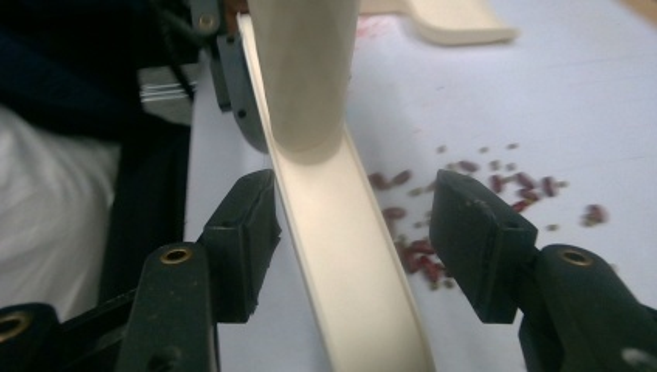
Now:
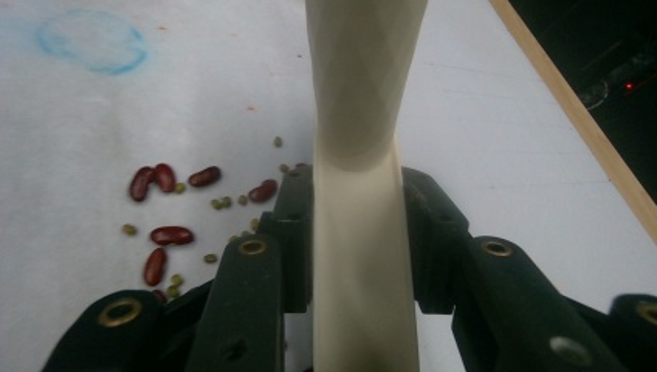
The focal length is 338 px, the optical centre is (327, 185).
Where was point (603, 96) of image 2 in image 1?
out of view
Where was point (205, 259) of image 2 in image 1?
[415, 225]
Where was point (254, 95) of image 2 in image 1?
[417, 122]
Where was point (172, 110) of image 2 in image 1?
[370, 141]
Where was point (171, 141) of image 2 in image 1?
[375, 160]
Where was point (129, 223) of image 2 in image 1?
hidden
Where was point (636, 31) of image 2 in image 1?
out of view
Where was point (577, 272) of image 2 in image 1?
out of view
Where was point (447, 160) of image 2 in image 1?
[582, 142]
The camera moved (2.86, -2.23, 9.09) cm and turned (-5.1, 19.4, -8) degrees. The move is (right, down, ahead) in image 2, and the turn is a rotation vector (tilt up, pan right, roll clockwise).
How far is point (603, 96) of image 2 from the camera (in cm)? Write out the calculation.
Match in image 1: out of view, so can't triangulate
Depth by eye ≈ 145.7 cm
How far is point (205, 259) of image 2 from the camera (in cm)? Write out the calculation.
Match in image 1: (415, 225)
Lens distortion: small
With the camera's turn undone = (415, 225) rotated by (5.1, -19.4, 8) degrees = (295, 197)
Disparity in x = 295 - 205 = 90 px
Pixels from centre = 295 - 327 = -32 px
Depth = (focal length · move right - pixels from centre · move ahead) / disparity = (338 · 2.86 - (-32) · 9.09) / 90 = (966.68 - (-290.88)) / 90 = 1257.56 / 90 = 14.0 cm
